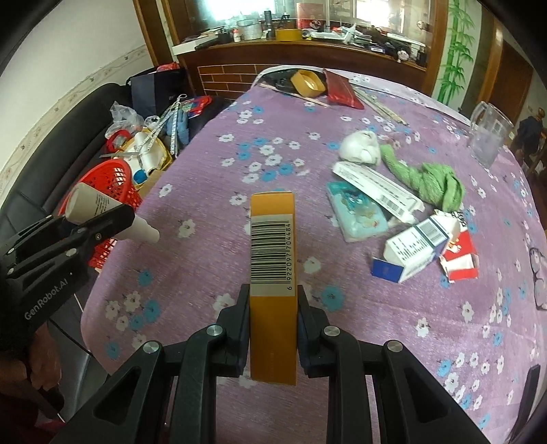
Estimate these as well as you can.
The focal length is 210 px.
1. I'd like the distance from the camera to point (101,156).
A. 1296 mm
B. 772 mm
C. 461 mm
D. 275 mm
B
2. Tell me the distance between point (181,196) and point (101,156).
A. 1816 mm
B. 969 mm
B
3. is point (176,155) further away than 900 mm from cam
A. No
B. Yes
A
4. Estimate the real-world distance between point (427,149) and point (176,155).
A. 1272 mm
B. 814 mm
B
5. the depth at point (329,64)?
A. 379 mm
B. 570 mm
B
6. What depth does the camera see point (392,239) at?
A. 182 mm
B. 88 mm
A
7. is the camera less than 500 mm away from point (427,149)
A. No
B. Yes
B
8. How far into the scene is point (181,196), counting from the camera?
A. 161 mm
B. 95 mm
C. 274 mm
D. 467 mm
C
